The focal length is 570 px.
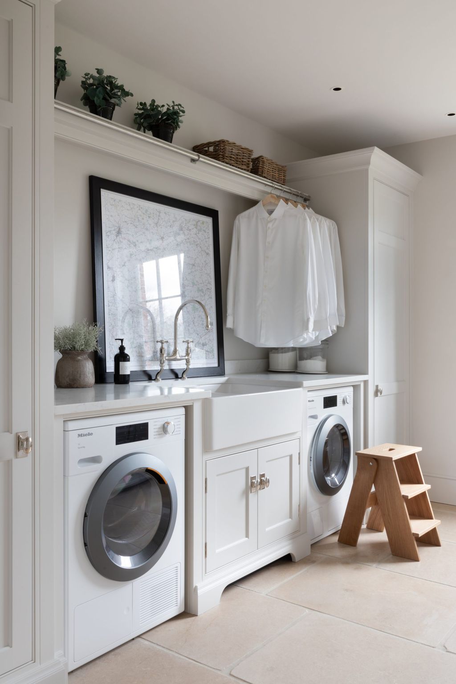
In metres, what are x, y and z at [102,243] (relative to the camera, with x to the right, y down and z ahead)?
(-0.60, -0.47, 2.73)

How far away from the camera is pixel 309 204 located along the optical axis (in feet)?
12.9

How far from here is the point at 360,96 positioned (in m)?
3.38

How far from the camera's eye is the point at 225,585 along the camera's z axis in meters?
2.53

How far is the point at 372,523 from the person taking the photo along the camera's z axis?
3.47 m

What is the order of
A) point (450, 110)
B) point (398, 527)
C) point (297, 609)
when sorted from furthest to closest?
point (450, 110) > point (398, 527) > point (297, 609)

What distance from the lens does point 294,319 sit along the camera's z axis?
3422mm

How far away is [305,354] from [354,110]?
5.12ft

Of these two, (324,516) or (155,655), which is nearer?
(155,655)

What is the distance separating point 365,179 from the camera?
371 centimetres

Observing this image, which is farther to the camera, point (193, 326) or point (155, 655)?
point (193, 326)

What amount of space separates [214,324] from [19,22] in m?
1.95

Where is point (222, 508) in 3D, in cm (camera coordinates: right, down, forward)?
(-2, 74, 256)

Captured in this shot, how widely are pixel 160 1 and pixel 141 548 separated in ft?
7.38

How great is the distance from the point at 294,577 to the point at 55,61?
2.57 meters

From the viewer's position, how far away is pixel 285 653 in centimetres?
210

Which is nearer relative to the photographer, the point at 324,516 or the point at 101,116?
the point at 101,116

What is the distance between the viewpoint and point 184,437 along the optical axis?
238 cm

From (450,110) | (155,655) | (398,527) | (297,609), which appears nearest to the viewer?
(155,655)

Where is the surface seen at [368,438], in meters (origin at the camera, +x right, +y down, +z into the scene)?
(0.92, 0.63, 3.73)

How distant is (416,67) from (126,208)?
68.1 inches

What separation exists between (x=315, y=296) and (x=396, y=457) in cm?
103

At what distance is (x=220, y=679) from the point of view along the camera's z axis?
6.33 feet
